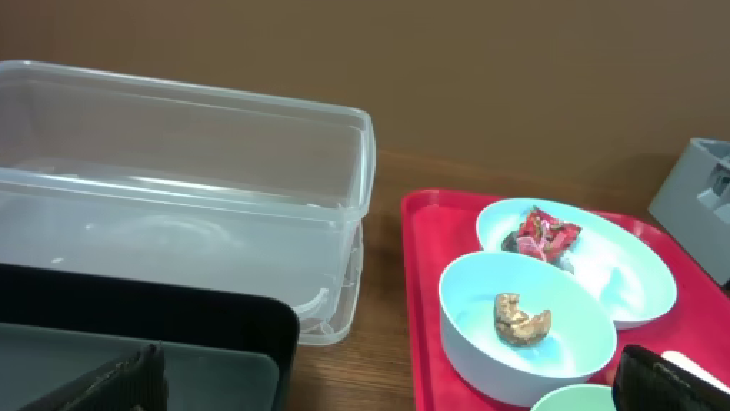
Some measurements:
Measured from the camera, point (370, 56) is 560 mm away.
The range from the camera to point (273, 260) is 384 mm.
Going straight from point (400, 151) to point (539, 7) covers 238 mm.
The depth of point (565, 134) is 588 mm.
